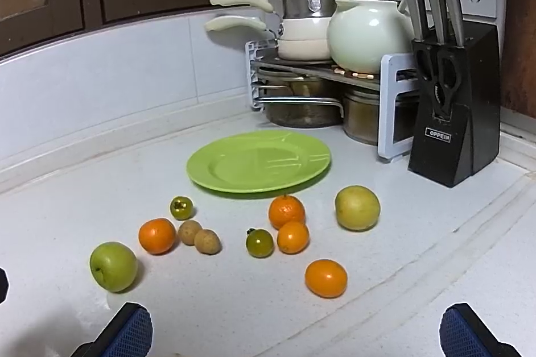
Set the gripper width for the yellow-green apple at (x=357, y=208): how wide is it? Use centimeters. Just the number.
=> 5.0
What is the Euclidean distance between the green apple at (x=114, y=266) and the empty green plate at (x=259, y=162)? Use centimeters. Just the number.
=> 30.2
